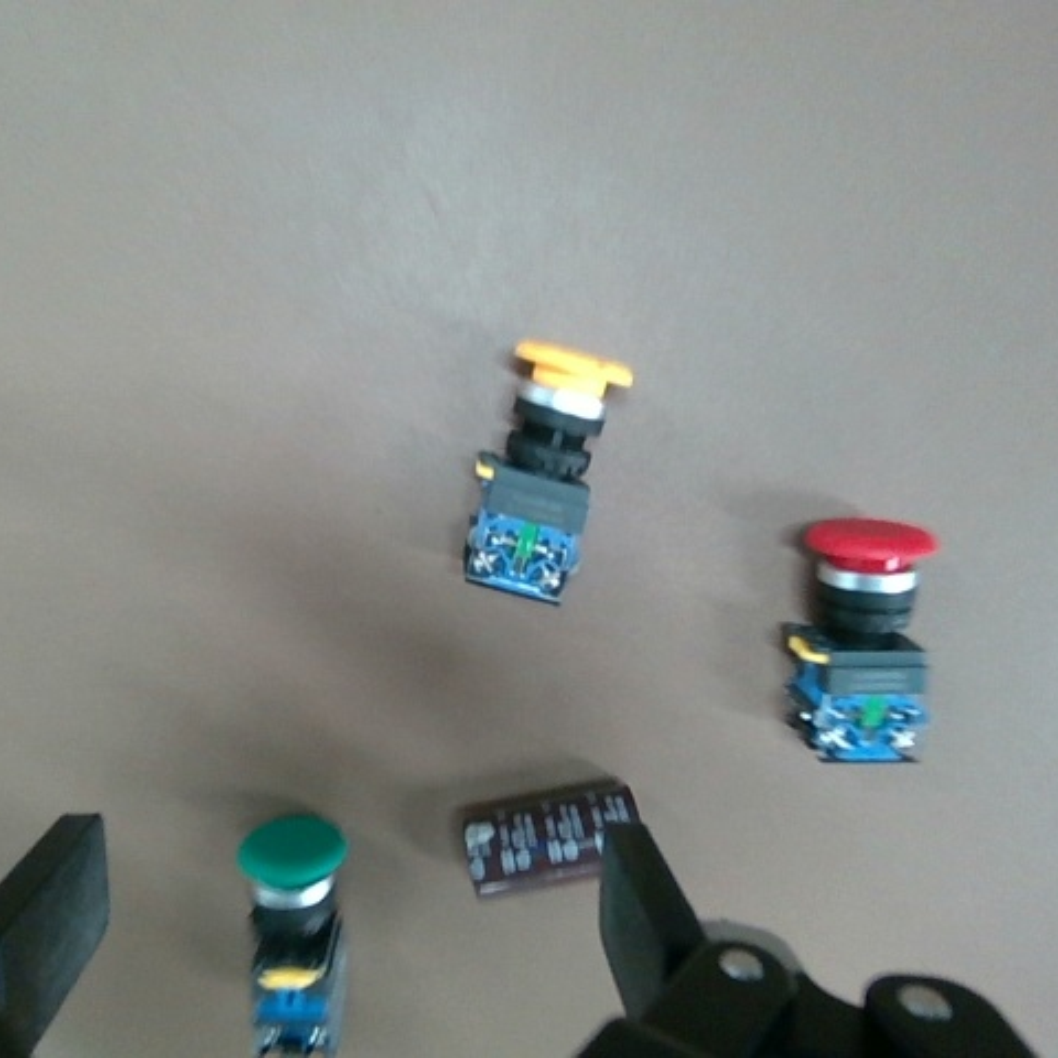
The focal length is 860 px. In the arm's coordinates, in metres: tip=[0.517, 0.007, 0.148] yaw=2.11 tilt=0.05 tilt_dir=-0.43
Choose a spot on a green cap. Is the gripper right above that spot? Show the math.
Green cap: at (294, 854)
Going straight down, the gripper lands at: (401, 639)
Gap right in the image ≈ -0.037 m
Gap up in the image ≈ -0.072 m
Image right, in the arm's axes = (cos(yaw), sin(yaw)) = (cos(2.11), sin(2.11)) = (-0.513, 0.858)
Image up, in the arm's axes = (-sin(yaw), cos(yaw)) = (-0.858, -0.513)
Move = gap right × image right + gap up × image up = -0.037 × (-0.513, 0.858) + (-0.072) × (-0.858, -0.513) = (0.081, 0.005) m
New position = tip + move = (0.517, 0.007) + (0.081, 0.005) = (0.598, 0.012) m
Distance to move = √(0.081² + 0.005²) = 0.081 m
Lined up (within 0.02 m)? 0.081 ≥ 0.02, so no
